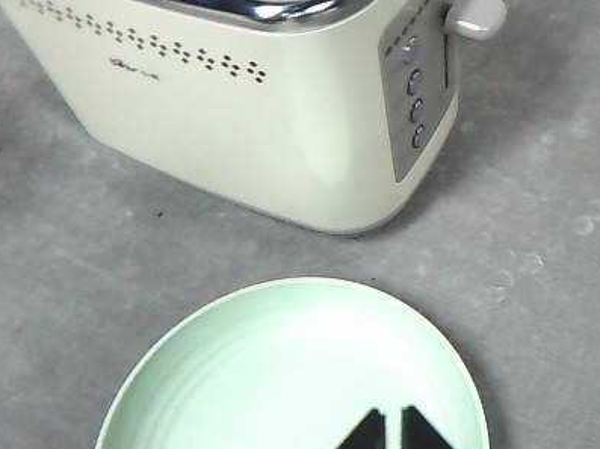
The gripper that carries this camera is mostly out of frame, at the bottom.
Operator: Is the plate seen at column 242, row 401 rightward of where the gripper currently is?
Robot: no
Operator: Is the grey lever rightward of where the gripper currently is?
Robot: yes
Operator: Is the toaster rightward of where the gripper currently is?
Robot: no
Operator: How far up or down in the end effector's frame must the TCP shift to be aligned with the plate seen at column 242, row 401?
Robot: down by 13.8 centimetres
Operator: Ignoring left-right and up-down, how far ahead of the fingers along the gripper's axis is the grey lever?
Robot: 27.0 centimetres
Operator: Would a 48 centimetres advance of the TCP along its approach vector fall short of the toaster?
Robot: no
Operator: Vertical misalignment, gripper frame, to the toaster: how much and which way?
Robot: up by 4.0 centimetres
